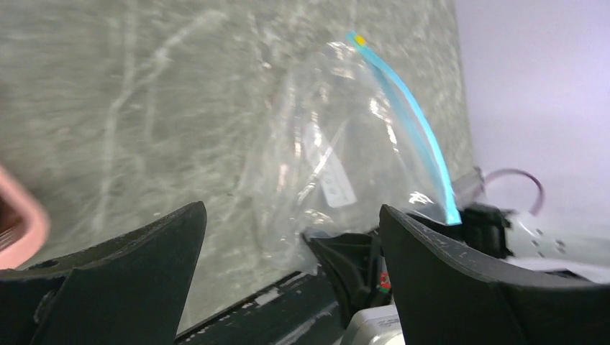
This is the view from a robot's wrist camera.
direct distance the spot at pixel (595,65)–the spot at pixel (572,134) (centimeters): 13.7
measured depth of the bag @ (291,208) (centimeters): 38.8
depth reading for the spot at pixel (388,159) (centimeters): 53.0
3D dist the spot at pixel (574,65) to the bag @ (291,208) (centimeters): 65.4
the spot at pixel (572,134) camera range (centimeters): 64.1
